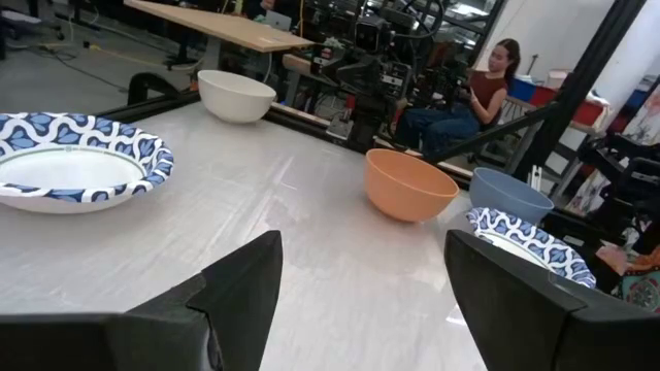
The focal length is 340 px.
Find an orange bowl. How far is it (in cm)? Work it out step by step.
Pixel: (410, 190)
Edge pixels: (365, 168), (445, 207)
Span in the image = sqrt((445 - 365)^2 + (207 - 168)^2) = 89 px
True span: about 13.4 cm
Distance = focal length * true span / span in the image = 340 * 13.4 / 89 = 51.2 cm
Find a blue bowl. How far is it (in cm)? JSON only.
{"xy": [500, 194], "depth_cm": 57.8}
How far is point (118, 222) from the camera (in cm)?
32.4
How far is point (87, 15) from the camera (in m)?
4.001
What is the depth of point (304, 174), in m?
0.577
